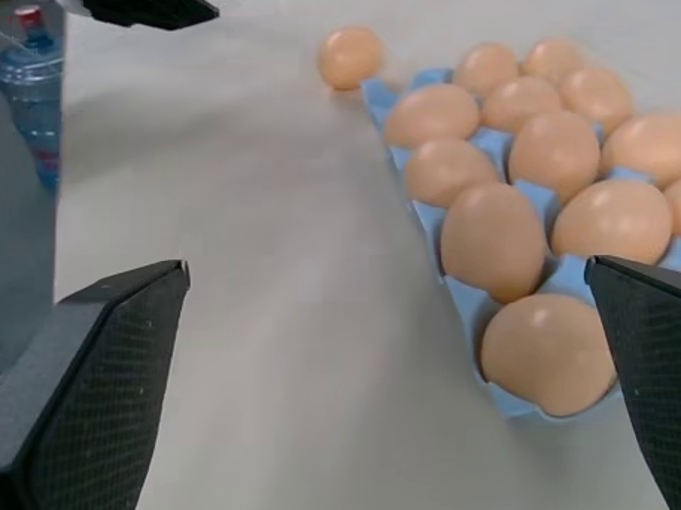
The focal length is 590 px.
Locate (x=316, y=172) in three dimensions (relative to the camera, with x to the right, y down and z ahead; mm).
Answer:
(-14, -47, 332)

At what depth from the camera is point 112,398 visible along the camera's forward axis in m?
0.07

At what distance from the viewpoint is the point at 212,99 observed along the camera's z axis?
402mm

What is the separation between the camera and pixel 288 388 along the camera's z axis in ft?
0.73

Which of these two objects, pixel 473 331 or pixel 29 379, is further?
pixel 473 331

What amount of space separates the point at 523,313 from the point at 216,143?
23.1 centimetres

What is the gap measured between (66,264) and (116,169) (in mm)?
83

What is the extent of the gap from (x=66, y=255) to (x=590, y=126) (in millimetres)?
258

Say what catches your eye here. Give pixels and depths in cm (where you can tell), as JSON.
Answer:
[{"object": "carton", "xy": [417, 212], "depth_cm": 24.8}, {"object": "plastic bottle", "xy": [24, 82]}]

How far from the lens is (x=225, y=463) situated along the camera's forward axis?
203mm

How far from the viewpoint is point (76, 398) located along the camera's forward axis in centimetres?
6.5

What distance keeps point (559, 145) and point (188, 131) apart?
227 millimetres

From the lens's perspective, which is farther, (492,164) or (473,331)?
(492,164)

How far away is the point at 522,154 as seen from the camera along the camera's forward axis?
0.27 metres

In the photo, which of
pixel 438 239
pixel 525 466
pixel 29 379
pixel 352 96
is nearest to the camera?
pixel 29 379

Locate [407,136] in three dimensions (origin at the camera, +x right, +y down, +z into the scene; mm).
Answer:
(33, -58, 285)

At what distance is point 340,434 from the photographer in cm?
20.9

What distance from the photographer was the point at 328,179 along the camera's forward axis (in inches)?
12.84
